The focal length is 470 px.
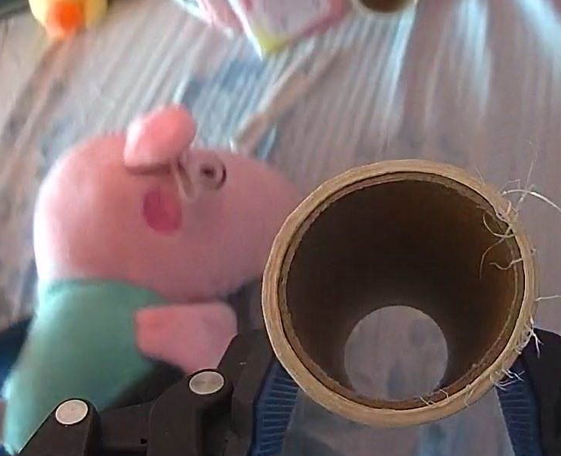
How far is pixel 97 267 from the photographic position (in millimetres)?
177

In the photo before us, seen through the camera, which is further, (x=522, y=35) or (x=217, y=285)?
(x=522, y=35)

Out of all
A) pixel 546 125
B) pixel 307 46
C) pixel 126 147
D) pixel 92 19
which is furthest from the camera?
pixel 92 19

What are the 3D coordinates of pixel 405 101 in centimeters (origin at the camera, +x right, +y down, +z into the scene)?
(7.0, -7.2, 25.7)

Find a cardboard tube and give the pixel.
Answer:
(398, 296)

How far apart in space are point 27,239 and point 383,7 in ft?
1.009

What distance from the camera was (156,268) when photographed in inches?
7.26

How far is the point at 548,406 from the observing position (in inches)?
2.74

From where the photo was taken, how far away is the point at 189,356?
0.571ft

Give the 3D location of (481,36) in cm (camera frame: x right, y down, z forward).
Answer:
(12.2, -11.9, 25.5)

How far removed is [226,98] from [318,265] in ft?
0.764

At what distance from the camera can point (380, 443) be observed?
0.637 feet

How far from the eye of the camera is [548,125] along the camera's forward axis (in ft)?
0.718

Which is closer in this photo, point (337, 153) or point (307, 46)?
point (337, 153)

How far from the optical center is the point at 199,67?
0.327 metres

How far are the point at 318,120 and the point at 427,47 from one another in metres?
0.083

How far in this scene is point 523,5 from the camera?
0.253 meters

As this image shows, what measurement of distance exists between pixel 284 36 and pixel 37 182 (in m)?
0.224
